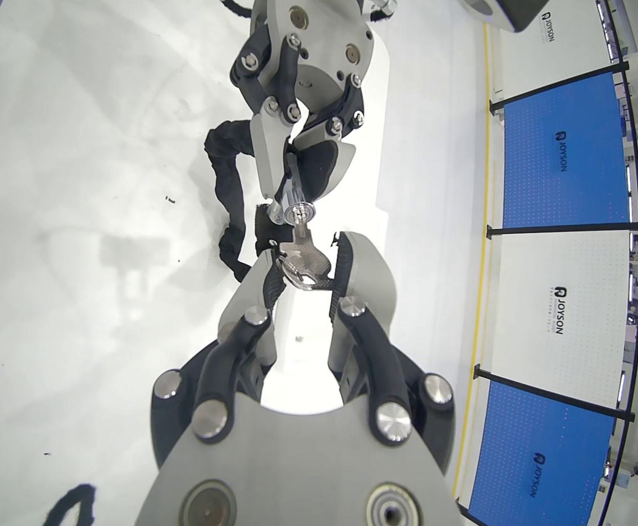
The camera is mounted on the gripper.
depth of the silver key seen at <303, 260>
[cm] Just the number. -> 13.2
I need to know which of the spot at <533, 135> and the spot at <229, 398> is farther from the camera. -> spot at <533, 135>
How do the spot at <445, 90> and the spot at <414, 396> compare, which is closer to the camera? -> spot at <414, 396>
